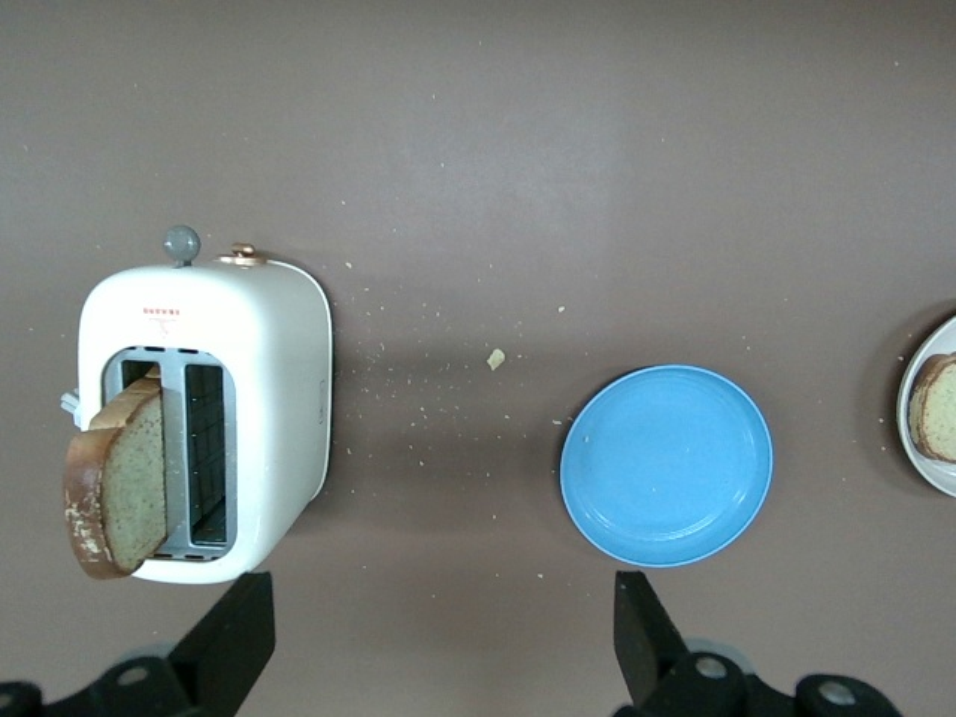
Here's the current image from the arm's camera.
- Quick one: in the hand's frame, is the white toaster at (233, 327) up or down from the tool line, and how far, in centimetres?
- up by 6.8 centimetres
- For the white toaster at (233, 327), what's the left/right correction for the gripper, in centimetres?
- left by 14.9 centimetres
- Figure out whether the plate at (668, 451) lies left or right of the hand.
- right
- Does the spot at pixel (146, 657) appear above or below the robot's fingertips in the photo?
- below
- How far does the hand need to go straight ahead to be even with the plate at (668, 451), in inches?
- 15.0 inches
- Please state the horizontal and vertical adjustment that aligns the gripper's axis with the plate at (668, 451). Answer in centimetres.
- right by 18.5 centimetres; down by 5.3 centimetres
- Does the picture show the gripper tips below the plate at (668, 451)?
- yes
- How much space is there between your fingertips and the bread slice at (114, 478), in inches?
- 10.1 inches
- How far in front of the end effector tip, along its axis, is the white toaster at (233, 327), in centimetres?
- 21.0 centimetres
